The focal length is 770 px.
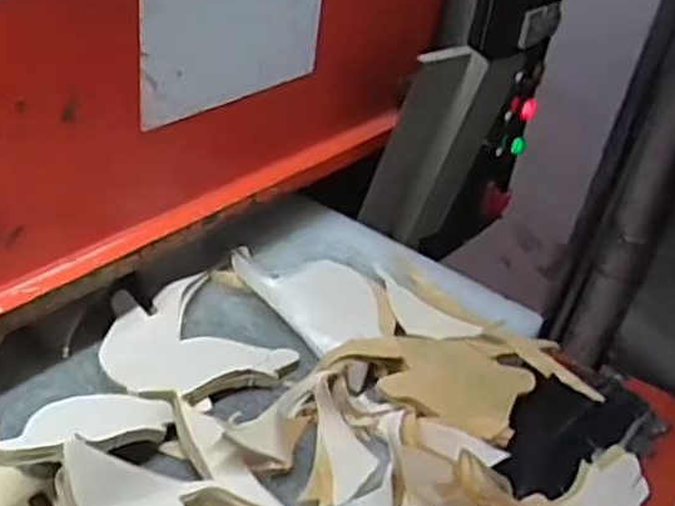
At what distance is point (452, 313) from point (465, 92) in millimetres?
283

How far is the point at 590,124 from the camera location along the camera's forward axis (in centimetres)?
181.8

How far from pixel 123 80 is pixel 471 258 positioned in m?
1.573

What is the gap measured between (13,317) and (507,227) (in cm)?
158.7

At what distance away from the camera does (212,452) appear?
1.963 ft

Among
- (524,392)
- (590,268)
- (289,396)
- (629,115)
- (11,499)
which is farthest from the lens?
(590,268)

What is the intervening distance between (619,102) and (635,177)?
0.209 metres

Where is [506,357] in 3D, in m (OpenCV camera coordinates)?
(0.169, 0.105, 0.790)

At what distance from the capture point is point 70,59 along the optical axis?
1.906ft

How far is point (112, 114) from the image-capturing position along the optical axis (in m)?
0.648

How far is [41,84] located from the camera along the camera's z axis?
0.571 m

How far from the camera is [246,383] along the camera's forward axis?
699mm

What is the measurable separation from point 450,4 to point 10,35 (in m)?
0.699

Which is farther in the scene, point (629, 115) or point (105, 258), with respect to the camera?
point (629, 115)

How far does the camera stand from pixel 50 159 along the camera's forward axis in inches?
23.96

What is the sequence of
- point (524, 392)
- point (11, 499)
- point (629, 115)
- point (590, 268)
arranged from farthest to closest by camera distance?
point (590, 268), point (629, 115), point (524, 392), point (11, 499)

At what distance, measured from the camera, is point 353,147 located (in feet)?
3.035

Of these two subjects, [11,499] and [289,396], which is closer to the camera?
[11,499]

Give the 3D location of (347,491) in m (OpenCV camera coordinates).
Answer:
(0.008, 0.189, 0.611)

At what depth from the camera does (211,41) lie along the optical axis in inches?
27.32

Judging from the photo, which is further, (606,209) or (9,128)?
(606,209)

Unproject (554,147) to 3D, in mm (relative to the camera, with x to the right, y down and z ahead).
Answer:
(513, -251, 1890)

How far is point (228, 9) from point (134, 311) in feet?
0.967
